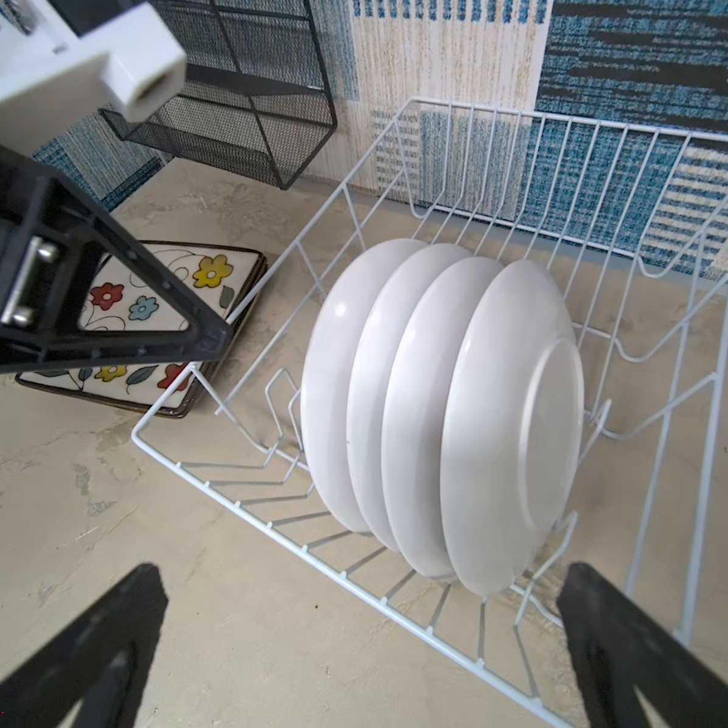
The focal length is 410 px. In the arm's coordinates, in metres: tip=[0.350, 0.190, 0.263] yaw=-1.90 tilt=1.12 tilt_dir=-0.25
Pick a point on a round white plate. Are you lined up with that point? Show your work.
Round white plate: pixel (428, 350)
Where the gripper would land if lowered vertically: (415, 663)
Gap right in the image ≈ 0.022 m
Gap up in the image ≈ 0.117 m
Image right, in the arm's axes = (cos(yaw), sin(yaw)) = (cos(-1.90), sin(-1.90)) = (-0.323, -0.946)
Image up, in the arm's axes = (-sin(yaw), cos(yaw)) = (0.946, -0.323)
Move = gap right × image right + gap up × image up = 0.022 × (-0.323, -0.946) + 0.117 × (0.946, -0.323) = (0.104, -0.059) m
New position = tip + move = (0.350, 0.190) + (0.104, -0.059) = (0.454, 0.131) m
Length of the move = √(0.104² + (-0.059)²) = 0.120 m
Lined up (within 0.02 m)? 0.120 ≥ 0.02, so no
